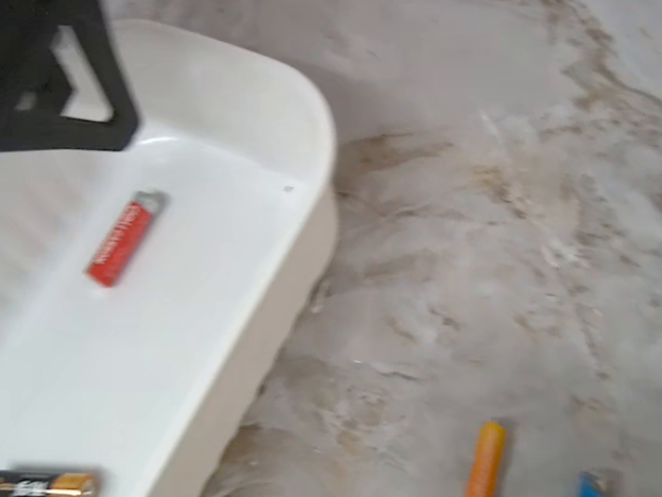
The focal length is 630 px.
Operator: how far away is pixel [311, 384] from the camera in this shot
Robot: 27.2 centimeters or so.
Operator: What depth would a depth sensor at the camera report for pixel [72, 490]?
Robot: About 25.8 centimeters from the camera.
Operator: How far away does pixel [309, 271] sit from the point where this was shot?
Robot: I'd estimate 26.4 centimeters.
